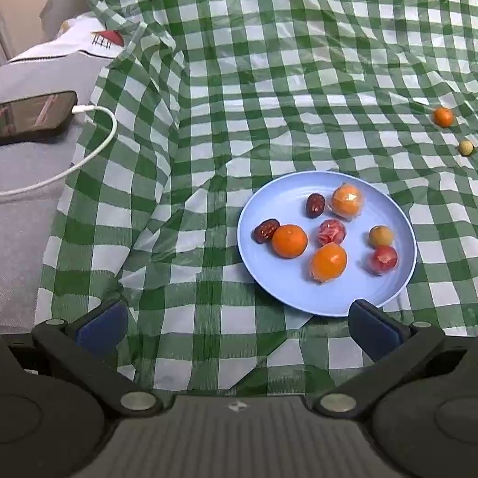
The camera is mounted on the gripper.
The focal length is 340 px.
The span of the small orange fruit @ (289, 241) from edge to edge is 3.6 centimetres.
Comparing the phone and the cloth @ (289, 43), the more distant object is the cloth.
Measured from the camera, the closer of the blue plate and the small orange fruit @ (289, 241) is the small orange fruit.
